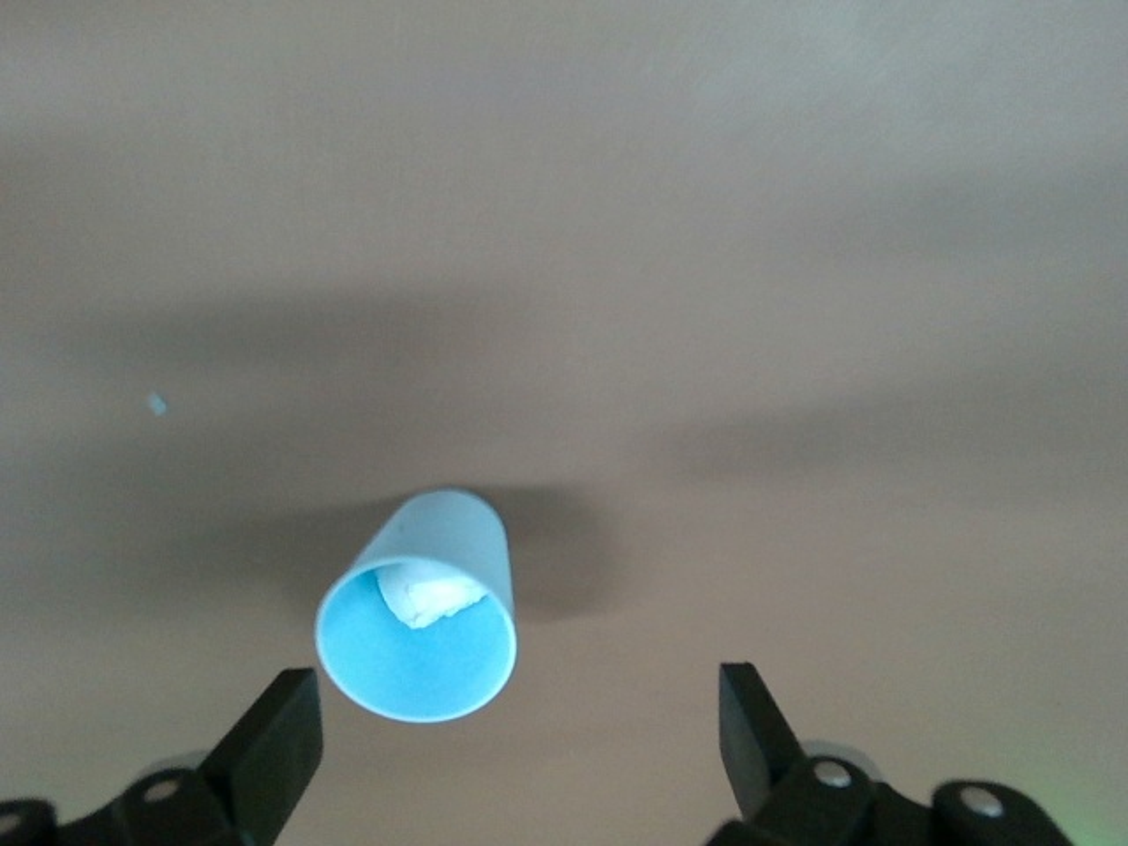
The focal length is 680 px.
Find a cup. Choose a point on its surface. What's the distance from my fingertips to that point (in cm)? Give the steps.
Where the fingertips would meet: at (523, 674), depth ≈ 16.4 cm
Cup: at (429, 674), depth ≈ 27.5 cm
Forward = object depth - fingertip depth = 27.5 - 16.4 = 11.1 cm
Right of the fingertips ≈ -4.6 cm
Down from the fingertips ≈ 4.1 cm
Distance = √(forward² + right² + down²) = √(11.1² + (-4.6)² + 4.1²) = 12.7 cm
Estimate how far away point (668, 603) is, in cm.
34.3
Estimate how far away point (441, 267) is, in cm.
28.7
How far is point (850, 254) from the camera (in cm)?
28.5
